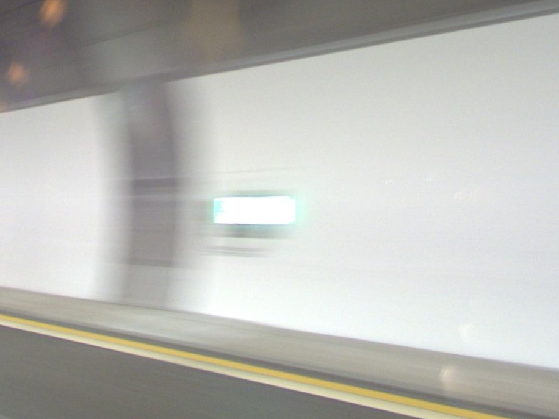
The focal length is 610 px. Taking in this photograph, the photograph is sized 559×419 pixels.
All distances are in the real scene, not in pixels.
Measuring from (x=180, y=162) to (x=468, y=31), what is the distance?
12.6 ft

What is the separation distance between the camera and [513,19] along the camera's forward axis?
586cm

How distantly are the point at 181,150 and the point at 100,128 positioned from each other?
157 cm

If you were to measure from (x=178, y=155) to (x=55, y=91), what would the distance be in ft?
8.34

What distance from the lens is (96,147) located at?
894 centimetres

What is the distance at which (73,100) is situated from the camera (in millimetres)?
8931

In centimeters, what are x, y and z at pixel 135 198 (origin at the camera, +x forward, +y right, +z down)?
(852, -207, -15)

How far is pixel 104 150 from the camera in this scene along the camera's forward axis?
8868 mm

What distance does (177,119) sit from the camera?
314 inches

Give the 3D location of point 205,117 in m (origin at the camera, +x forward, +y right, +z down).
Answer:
(7.83, -0.97, -1.16)

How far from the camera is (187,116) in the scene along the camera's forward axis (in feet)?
26.0

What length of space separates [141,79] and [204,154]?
4.54 feet

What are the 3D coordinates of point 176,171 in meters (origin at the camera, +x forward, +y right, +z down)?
(8.21, -1.42, -0.51)

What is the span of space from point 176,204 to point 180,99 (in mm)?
1394

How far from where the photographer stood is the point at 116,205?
347 inches

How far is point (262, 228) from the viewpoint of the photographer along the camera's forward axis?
24.5 ft

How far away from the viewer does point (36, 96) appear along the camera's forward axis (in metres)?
9.28

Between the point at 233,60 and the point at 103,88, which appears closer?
the point at 233,60

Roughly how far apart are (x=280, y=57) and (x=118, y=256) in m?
3.73
